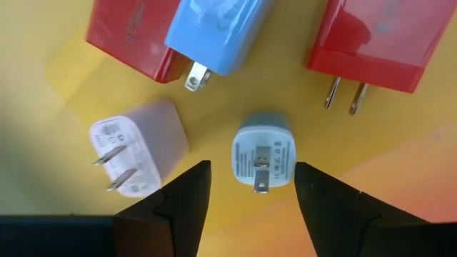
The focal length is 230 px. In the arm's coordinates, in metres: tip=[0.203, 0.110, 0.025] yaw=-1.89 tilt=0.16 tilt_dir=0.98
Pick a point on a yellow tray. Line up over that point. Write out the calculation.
Yellow tray: pixel (213, 122)
Where the gripper would land: (252, 170)
Offset right in the picture ≈ -0.027 m
Offset up in the picture ≈ 0.012 m
Picture right, in the arm's axes = (cos(yaw), sin(yaw)) = (cos(-1.89), sin(-1.89)) = (-0.314, -0.949)
Picture up, in the arm's axes = (-sin(yaw), cos(yaw)) = (0.949, -0.314)
Move = offset right × picture right + offset up × picture up = -0.027 × (-0.314, -0.949) + 0.012 × (0.949, -0.314) = (0.020, 0.022) m
Target = tip + move = (0.203, 0.110) + (0.020, 0.022) = (0.223, 0.132) m
Distance to move = √(0.020² + 0.022²) = 0.030 m
Lined up to begin with (within 0.02 m)? 0.030 ≥ 0.02, so no
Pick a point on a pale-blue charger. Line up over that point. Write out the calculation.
Pale-blue charger: pixel (264, 151)
Where the gripper would land: (252, 170)
Offset right in the picture ≈ 0.005 m
Offset up in the picture ≈ 0.010 m
Picture right, in the arm's axes = (cos(yaw), sin(yaw)) = (cos(-1.89), sin(-1.89)) = (-0.314, -0.949)
Picture up, in the arm's axes = (-sin(yaw), cos(yaw)) = (0.949, -0.314)
Move = offset right × picture right + offset up × picture up = 0.005 × (-0.314, -0.949) + 0.010 × (0.949, -0.314) = (0.008, -0.008) m
Target = tip + move = (0.203, 0.110) + (0.008, -0.008) = (0.211, 0.102) m
Distance to move = √(0.008² + (-0.008)²) = 0.011 m
Lined up to begin with (within 0.02 m)? 0.011 < 0.02, so yes
